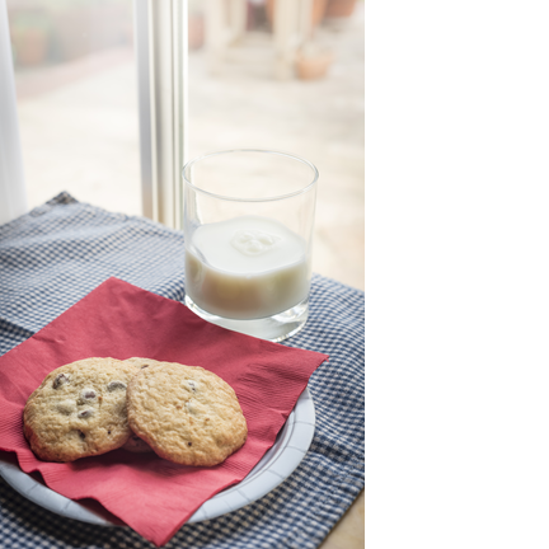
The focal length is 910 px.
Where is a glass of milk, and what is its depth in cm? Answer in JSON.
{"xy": [250, 239], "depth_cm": 56.3}
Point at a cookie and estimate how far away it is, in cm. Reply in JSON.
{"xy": [184, 413], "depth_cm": 46.4}
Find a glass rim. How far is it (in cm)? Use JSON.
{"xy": [250, 200], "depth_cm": 53.8}
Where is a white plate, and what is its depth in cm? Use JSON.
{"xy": [221, 500], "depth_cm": 43.5}
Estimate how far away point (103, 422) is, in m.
0.461
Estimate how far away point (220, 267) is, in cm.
55.4
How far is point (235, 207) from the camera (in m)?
0.554
